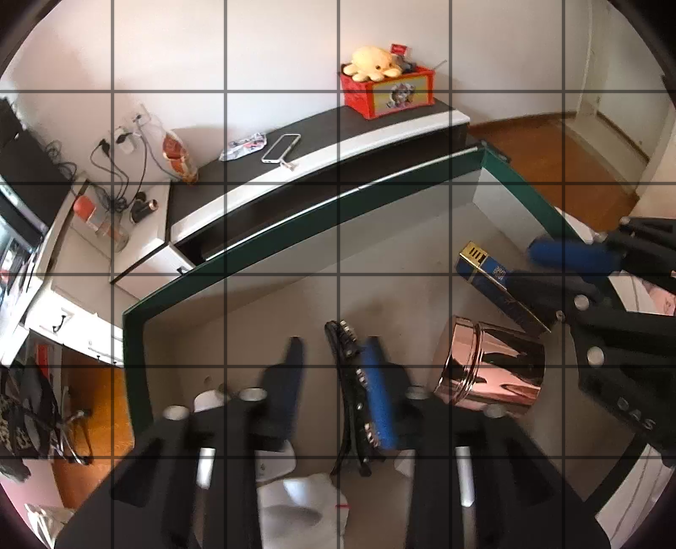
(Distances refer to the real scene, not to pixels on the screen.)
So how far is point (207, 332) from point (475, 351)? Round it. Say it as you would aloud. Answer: Seven inches.
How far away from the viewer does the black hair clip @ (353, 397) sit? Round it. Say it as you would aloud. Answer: Five inches.
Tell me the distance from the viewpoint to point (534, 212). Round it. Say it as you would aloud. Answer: Five inches.
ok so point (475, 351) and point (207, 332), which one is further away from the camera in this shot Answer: Point (207, 332).
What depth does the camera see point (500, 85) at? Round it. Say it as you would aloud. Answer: Forty inches.
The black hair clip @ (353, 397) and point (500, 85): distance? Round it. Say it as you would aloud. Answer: Seventy-two inches.
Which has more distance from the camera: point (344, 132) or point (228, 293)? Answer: Point (344, 132).
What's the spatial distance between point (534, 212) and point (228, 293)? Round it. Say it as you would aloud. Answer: Eight inches.
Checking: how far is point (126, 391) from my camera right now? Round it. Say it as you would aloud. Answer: Four inches.
